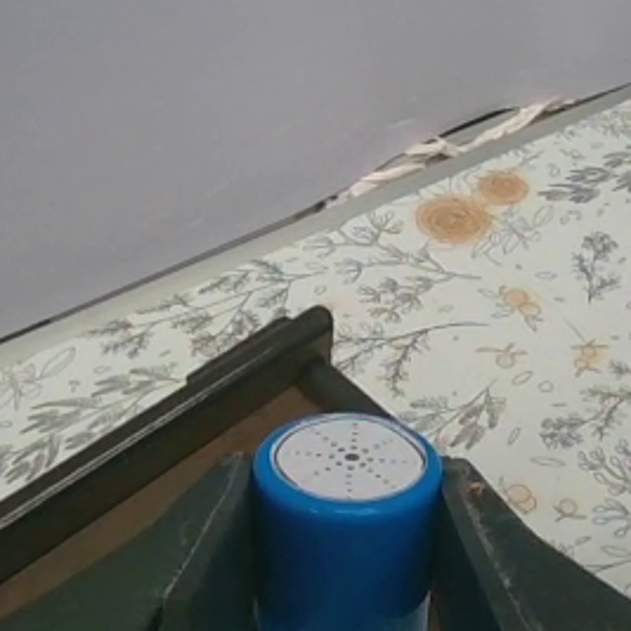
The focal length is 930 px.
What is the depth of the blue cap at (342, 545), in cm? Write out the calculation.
True size ≈ 2.4 cm
Opposite edges: (258, 545), (431, 545)
Size in pixels = 431 - 258 = 173 px
Depth = focal length × true size / size in pixels = 930 × 2.4 / 173 = 12.9 cm
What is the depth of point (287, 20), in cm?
45.0
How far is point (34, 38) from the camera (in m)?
0.383
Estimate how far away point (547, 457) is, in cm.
39.1
